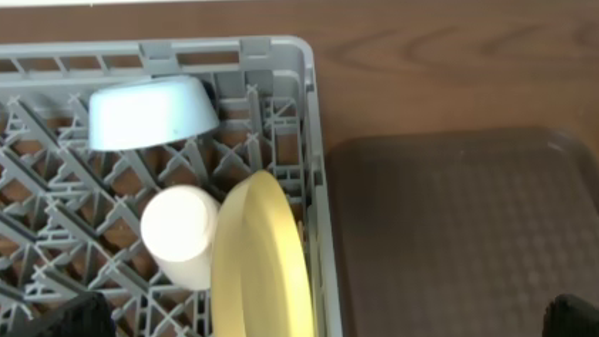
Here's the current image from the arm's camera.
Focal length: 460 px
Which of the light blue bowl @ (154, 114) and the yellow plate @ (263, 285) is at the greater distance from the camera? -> The light blue bowl.
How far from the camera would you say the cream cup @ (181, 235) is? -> Around 34.0 centimetres.
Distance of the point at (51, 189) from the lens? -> Around 47.3 centimetres.
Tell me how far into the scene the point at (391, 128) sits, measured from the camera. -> Around 52.3 centimetres.
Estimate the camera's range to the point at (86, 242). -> Around 44.5 centimetres.
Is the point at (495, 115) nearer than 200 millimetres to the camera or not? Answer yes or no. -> No.
